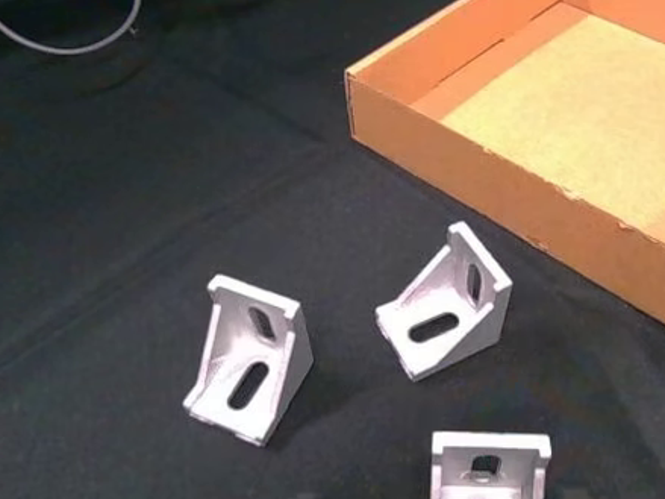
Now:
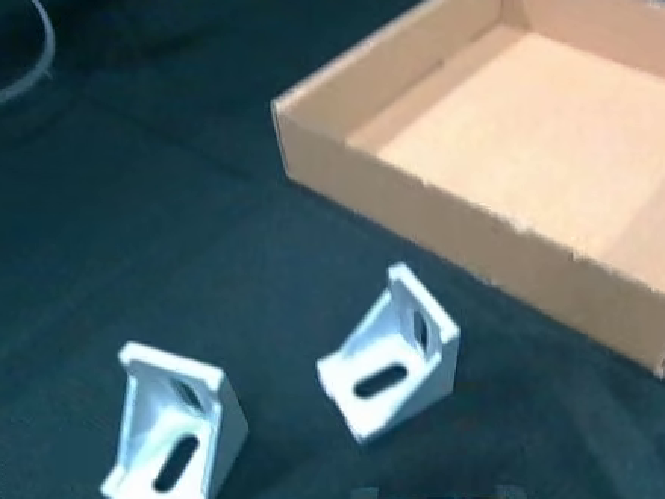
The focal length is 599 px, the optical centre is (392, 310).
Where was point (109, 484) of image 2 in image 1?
[190, 398]
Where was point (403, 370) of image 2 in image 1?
[455, 319]
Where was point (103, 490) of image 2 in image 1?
[185, 403]
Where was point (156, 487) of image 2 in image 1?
[230, 404]
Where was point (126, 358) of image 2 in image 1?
[214, 286]
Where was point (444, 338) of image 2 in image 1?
[497, 289]
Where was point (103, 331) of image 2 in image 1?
[185, 266]
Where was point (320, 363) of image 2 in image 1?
[379, 308]
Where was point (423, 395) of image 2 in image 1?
[472, 341]
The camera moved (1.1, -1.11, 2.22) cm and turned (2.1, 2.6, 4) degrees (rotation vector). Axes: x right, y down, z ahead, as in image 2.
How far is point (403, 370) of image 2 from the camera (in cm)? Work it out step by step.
Same point in image 1: (455, 319)
Lens distortion: small
Without the rotation = (455, 319) rotated by (-2.1, -2.6, -4) degrees = (429, 337)
Parallax in y = 337 − 370 = -33 px
Pixels from centre = 337 − 310 = 27 px
Depth = (focal length × move down − pixels from centre × move ahead) ÷ parallax = (599 × (-1.11) − 27 × 2.22) ÷ (-33) = (-664.89 − 59.94) ÷ (-33) = -724.83 ÷ (-33) = 22.0 cm
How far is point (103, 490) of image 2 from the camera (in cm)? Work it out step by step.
Same point in image 1: (185, 403)
Lens distortion: small
Without the rotation = (185, 403) rotated by (-2.1, -2.6, -4) degrees = (161, 443)
Parallax in x = 161 − 103 = 58 px
Pixels from centre = 161 − 392 = -231 px
Depth = (focal length × move right − pixels from centre × move ahead) ÷ parallax = (599 × 1.1 − (-231) × 2.22) ÷ 58 = (658.9 − (-512.82)) ÷ 58 = 1171.72 ÷ 58 = 20.2 cm
